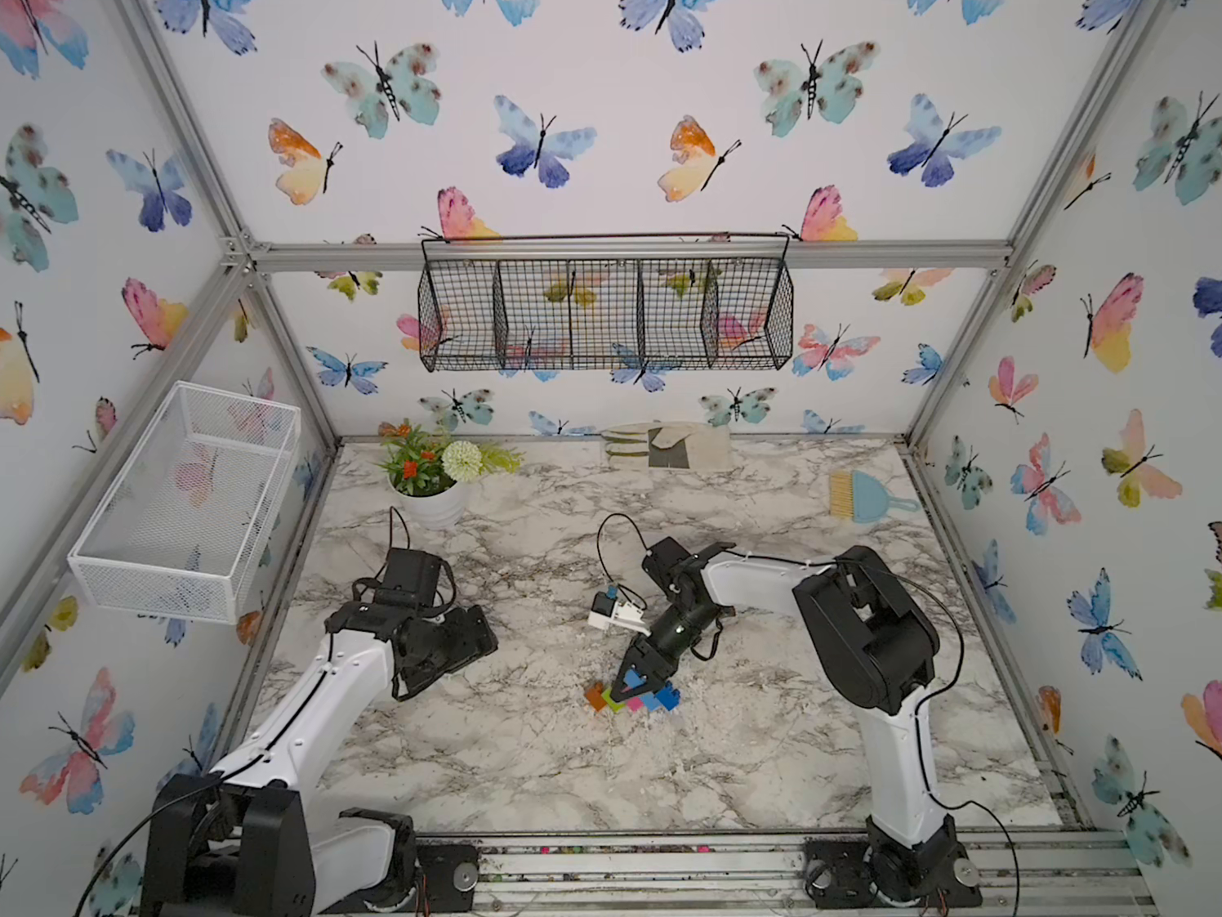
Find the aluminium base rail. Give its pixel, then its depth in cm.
(653, 880), 76.4 cm
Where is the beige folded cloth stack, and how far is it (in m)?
(702, 446), 1.226 m
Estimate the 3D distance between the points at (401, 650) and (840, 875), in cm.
59.5
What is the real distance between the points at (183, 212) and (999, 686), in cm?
136.0
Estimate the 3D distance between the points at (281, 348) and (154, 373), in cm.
32.3
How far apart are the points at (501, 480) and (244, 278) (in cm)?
52.4
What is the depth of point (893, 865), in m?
0.66
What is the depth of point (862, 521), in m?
1.11
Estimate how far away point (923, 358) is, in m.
1.13
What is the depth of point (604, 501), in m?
1.14
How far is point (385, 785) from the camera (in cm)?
82.9
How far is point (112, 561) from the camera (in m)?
0.59
